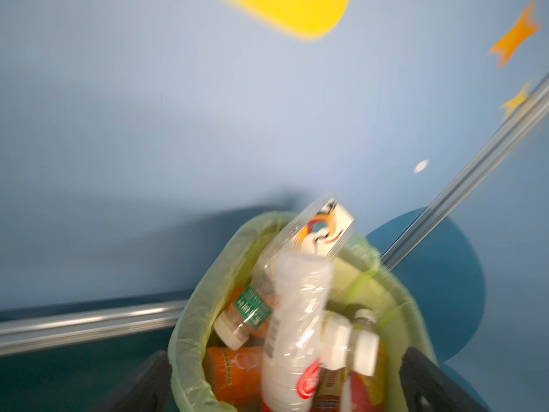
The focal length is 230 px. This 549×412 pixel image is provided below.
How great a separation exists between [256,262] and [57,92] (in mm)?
217

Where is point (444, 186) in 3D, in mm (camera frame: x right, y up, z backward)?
(386, 41, -504)

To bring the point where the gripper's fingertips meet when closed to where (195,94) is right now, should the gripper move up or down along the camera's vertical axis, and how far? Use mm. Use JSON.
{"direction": "up", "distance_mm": 153}

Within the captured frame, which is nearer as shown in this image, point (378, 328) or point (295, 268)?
point (295, 268)

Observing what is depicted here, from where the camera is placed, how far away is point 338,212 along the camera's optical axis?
25.4 cm

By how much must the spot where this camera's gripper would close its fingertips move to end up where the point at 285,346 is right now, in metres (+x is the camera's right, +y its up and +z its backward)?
(0.007, -0.068, -0.120)

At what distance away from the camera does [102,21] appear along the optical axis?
177 millimetres

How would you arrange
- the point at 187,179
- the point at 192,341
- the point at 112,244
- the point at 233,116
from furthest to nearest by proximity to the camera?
the point at 112,244 > the point at 187,179 > the point at 233,116 > the point at 192,341

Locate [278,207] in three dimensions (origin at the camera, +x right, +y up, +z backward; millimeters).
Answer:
(7, -4, -365)

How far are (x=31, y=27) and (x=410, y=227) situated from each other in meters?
0.684

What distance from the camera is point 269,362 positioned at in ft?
0.708

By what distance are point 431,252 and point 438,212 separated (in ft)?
0.335

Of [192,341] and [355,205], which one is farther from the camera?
[355,205]

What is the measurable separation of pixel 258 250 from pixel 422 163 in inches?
13.89

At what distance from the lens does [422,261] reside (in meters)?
0.581

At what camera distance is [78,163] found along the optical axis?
0.761 ft

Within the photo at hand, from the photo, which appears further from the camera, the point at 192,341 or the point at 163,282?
the point at 163,282

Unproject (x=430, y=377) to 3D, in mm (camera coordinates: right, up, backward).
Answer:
(50, -51, -68)

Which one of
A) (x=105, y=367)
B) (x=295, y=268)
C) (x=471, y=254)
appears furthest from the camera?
(x=471, y=254)

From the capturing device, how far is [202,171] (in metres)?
0.281

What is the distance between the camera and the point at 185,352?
0.159 meters

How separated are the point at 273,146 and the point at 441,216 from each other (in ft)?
1.595

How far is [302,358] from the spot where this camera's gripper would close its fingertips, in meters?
0.145

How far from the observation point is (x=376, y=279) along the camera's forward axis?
0.304 m

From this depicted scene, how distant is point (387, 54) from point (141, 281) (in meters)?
0.440

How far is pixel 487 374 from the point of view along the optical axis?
0.464m

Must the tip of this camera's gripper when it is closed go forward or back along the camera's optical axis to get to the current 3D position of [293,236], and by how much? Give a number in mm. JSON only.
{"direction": "forward", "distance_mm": 153}
